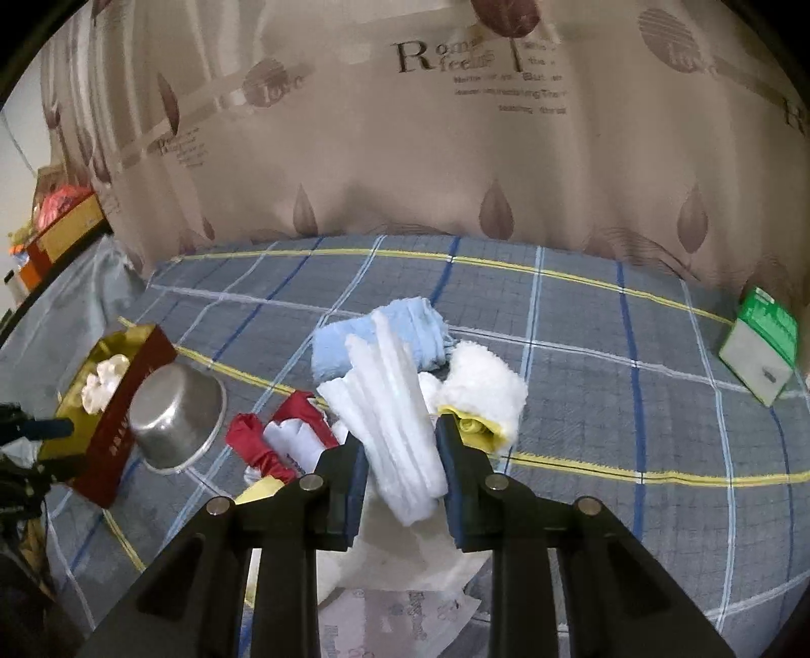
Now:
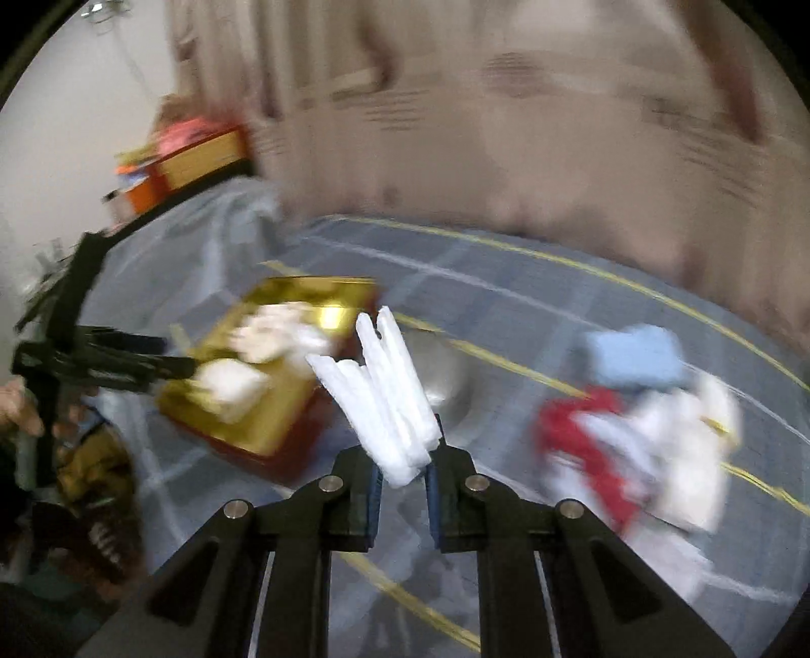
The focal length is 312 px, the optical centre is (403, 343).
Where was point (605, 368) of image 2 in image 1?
[314, 365]
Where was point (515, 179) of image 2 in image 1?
[289, 182]
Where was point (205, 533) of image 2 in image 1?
on the gripper
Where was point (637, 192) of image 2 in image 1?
[404, 152]
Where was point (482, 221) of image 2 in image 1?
[277, 232]
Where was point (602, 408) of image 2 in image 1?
[286, 414]
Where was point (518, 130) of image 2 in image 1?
[279, 134]
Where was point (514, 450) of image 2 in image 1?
[230, 463]
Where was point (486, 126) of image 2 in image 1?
[254, 140]
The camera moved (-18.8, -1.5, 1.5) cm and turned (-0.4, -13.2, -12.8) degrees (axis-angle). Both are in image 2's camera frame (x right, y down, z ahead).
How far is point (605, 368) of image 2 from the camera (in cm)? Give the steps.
Match in image 1: (314, 365)
Lens distortion: too large to triangulate
Depth by eye ≈ 23.1 cm
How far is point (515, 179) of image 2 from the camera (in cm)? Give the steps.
Match in image 1: (289, 182)
Lens distortion: too large to triangulate
Depth by eye ≈ 40.5 cm
